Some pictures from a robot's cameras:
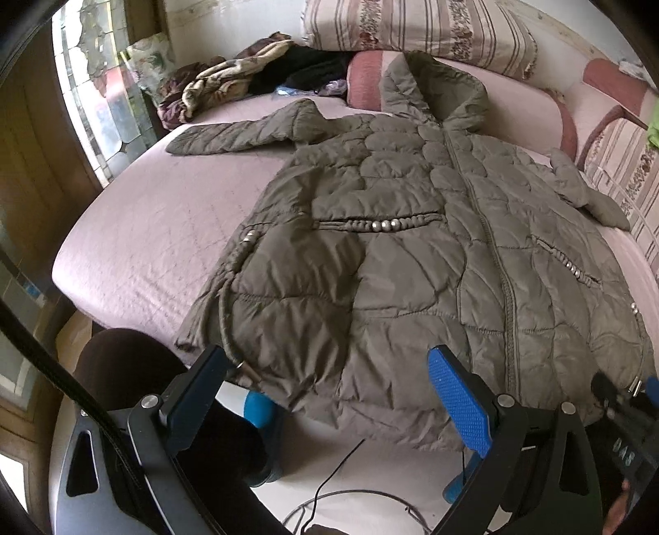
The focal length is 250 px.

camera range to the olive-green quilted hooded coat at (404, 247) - 221 mm.
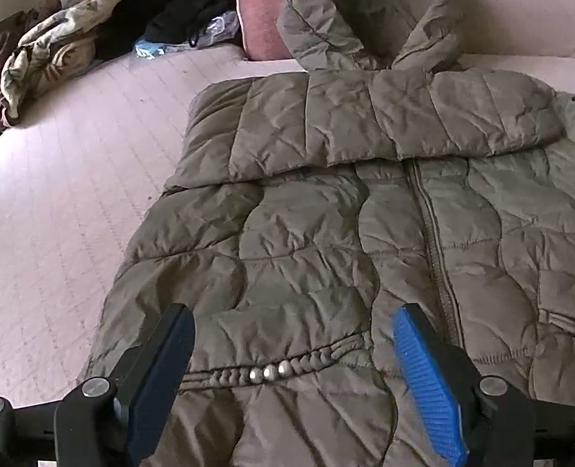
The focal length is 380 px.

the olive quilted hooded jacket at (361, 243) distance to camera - 299 mm.
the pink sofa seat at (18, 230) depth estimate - 427 mm.
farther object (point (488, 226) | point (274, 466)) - Point (488, 226).
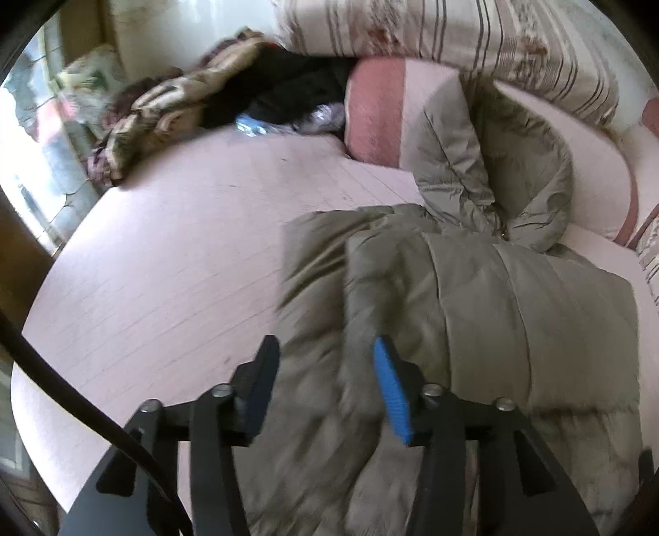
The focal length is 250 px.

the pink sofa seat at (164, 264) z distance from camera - 278 mm.
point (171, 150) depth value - 443 mm.
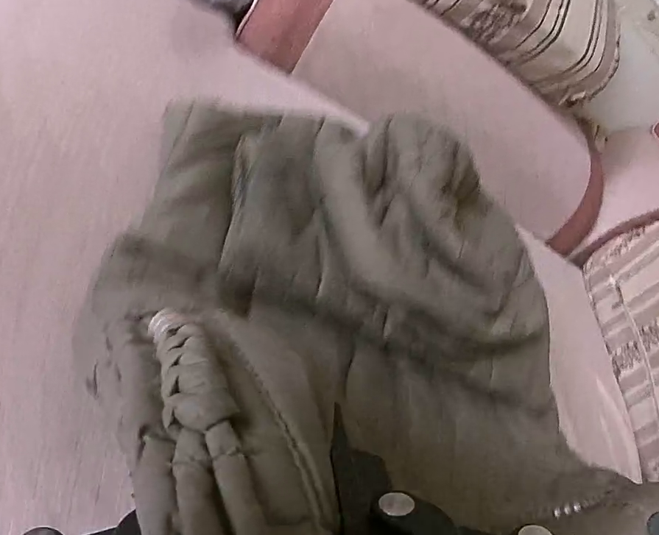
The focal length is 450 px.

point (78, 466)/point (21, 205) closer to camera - Point (78, 466).
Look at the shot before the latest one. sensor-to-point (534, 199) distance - 256 mm.
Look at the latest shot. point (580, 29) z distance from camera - 652 mm.
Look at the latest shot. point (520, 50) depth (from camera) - 696 mm.
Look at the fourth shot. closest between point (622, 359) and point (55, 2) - Point (55, 2).
